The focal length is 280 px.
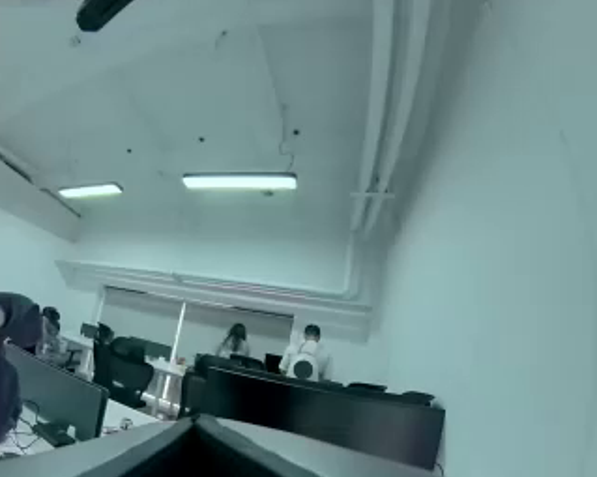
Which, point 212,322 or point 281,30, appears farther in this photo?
point 212,322

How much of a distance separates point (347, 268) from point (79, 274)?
14.619 feet

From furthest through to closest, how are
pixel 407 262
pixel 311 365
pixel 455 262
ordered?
pixel 407 262 → pixel 311 365 → pixel 455 262

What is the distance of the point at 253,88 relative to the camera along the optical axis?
8.008ft

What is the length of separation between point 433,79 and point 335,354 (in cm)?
306.1

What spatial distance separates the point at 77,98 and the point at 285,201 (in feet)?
9.203

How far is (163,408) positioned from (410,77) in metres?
4.101

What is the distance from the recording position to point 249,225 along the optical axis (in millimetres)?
3906

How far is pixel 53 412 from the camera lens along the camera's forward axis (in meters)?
0.710

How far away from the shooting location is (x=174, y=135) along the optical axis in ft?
9.532

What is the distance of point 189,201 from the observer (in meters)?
3.999

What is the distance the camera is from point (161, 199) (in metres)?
3.978

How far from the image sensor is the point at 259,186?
2.814 m

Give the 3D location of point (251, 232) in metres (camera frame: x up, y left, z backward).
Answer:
(0.082, 0.626, -3.864)

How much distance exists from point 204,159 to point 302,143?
116.6 centimetres

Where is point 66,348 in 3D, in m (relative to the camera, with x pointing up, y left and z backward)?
(-1.518, 3.136, -2.812)

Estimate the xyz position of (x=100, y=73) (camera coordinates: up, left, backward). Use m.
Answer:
(1.666, 1.722, -2.080)

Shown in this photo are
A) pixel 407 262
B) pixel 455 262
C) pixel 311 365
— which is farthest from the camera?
pixel 407 262

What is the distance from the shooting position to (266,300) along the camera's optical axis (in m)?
3.770

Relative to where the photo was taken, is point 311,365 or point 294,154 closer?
point 311,365

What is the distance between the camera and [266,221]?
390.8 centimetres

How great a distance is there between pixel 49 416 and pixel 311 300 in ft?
10.333

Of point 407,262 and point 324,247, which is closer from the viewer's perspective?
point 407,262
